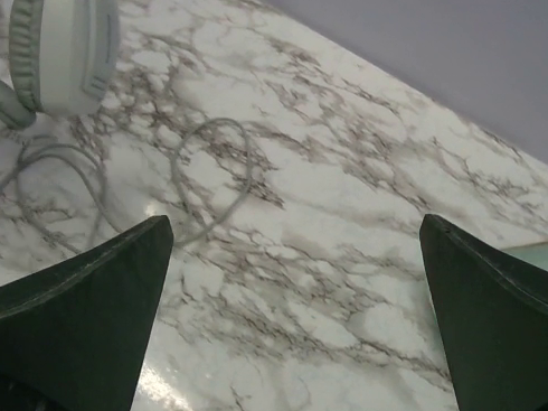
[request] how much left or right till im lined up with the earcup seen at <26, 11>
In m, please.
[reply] left by 0.194
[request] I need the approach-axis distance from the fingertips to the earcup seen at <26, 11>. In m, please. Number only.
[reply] 0.202
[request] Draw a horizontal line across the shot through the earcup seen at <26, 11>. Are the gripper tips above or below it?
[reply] below
